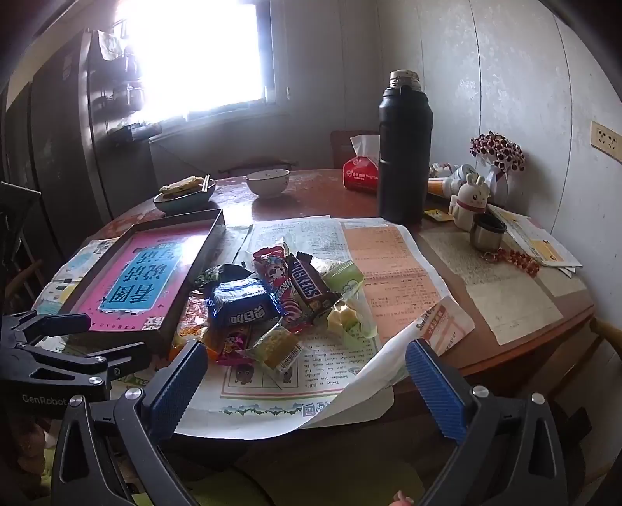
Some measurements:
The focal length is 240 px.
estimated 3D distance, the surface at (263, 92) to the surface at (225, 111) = 0.266 m
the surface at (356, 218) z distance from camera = 0.455 m
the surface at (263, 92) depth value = 1.176 m
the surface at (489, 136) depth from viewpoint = 0.464 m
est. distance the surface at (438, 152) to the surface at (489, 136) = 0.442 m
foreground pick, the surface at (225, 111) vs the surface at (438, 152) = The surface at (438, 152)
